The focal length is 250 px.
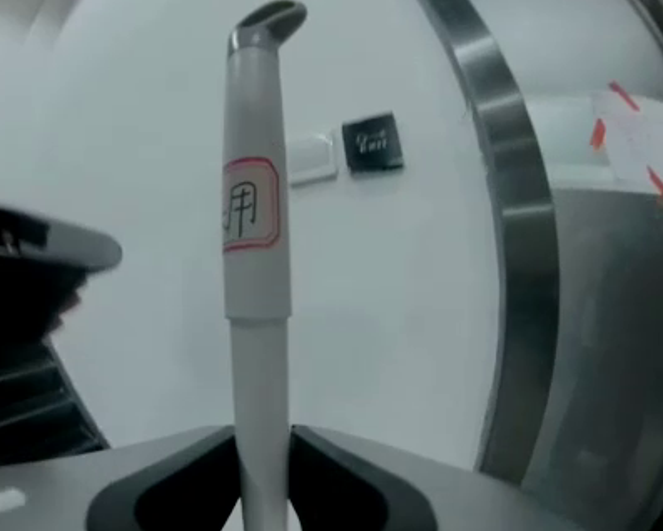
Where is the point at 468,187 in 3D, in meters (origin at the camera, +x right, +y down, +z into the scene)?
(0.203, -0.116, 0.365)

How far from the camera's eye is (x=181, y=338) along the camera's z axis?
520mm

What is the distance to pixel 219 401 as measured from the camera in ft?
1.580

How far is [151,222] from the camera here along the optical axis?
1.827 ft

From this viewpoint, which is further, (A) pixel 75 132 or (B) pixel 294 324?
(A) pixel 75 132

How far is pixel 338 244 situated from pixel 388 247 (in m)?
0.080

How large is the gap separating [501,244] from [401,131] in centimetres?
22.5

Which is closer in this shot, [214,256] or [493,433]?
[493,433]

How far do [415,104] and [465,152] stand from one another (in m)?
0.112

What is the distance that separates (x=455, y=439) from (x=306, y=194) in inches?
18.83

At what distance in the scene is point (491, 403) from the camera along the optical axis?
32.6 cm

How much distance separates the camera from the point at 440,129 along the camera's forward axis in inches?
14.87

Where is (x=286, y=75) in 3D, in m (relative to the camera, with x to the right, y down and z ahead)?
(-0.073, -0.384, 0.454)

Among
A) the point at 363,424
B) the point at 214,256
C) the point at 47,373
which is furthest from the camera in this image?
the point at 47,373

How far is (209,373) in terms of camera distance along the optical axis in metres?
0.491

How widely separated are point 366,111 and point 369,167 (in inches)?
4.25

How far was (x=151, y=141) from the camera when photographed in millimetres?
566

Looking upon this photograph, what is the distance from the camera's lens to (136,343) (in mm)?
578

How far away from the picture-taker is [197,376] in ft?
1.648

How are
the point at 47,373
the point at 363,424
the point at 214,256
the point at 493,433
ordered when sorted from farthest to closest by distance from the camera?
the point at 47,373
the point at 214,256
the point at 363,424
the point at 493,433

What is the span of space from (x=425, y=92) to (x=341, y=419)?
22.40 inches

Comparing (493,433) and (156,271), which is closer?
(493,433)

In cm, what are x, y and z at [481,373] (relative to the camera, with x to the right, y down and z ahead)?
(23.2, 15.1, 34.4)
